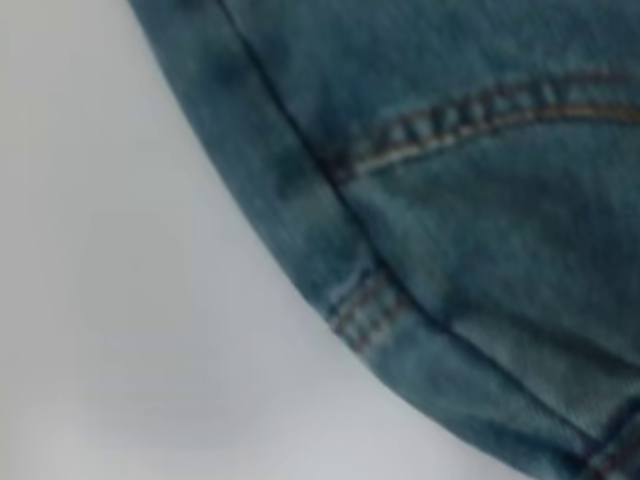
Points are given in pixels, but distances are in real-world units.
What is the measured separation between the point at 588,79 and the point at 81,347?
0.125 metres

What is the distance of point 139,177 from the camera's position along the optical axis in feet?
0.854

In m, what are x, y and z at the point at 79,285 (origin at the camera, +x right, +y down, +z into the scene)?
(-0.054, 0.010, 0.259)

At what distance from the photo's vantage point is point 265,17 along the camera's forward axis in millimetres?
257

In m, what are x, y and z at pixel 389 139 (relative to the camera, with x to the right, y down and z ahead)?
(0.015, -0.022, 0.248)

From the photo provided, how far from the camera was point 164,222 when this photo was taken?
0.844 feet

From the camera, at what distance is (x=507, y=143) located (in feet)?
0.796

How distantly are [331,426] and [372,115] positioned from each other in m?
0.068

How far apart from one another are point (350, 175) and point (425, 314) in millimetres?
35

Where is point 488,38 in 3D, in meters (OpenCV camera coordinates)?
(0.037, -0.044, 0.246)

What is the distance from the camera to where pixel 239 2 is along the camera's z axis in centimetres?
25.9

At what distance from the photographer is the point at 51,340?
0.258 m

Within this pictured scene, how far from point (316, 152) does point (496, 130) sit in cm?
4.0

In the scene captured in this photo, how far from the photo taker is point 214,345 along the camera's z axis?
25.0cm

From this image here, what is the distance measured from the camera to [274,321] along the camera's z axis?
0.814ft

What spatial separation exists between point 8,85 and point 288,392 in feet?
0.325

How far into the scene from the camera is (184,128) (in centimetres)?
26.0
